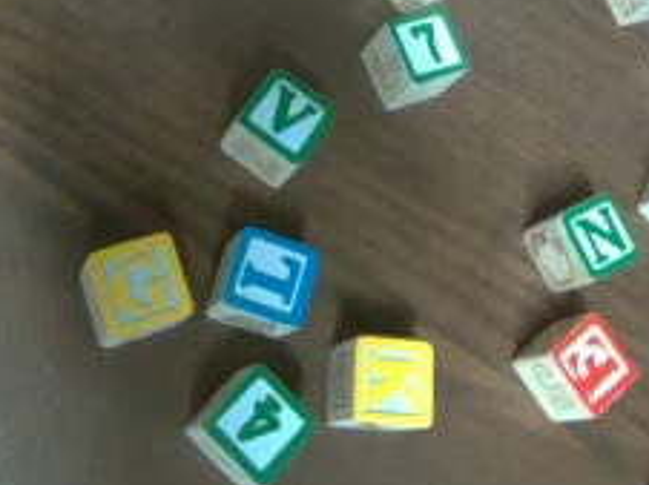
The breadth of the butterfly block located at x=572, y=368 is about 4 cm.
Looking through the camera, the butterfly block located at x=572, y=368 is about 36 cm away.
